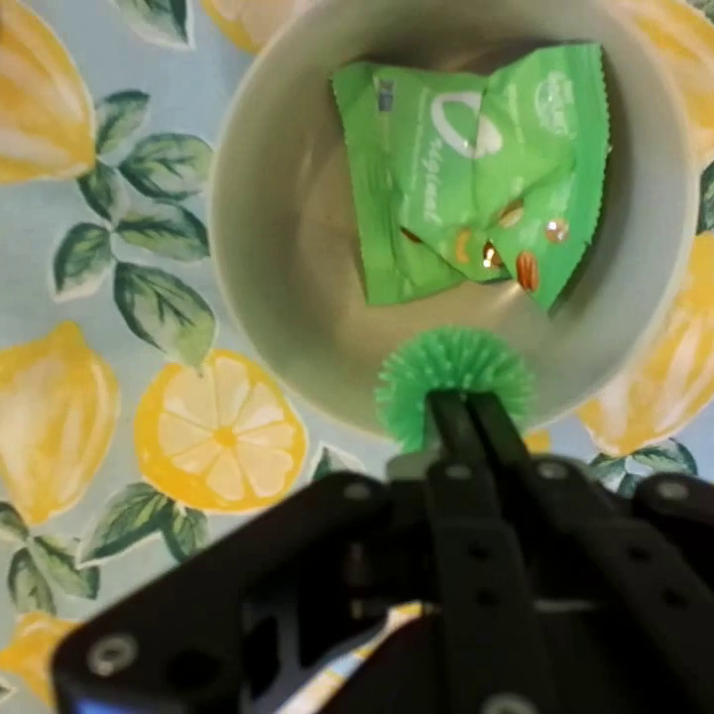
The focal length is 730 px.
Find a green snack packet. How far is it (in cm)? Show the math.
Pixel: (482, 169)
Edges: (352, 195), (604, 172)
Apparent size = √((604 − 352)² + (195 − 172)²) = 253 px
Real size ≈ 8.3 cm
Depth = focal length × real size / apparent size = 730 × 8.3 / 253 = 23.9 cm
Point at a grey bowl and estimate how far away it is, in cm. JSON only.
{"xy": [269, 219], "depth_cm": 25.3}
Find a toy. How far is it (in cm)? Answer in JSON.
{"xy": [426, 372], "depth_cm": 17.2}
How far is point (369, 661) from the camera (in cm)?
8.8
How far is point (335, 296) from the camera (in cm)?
27.5
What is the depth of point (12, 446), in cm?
29.4
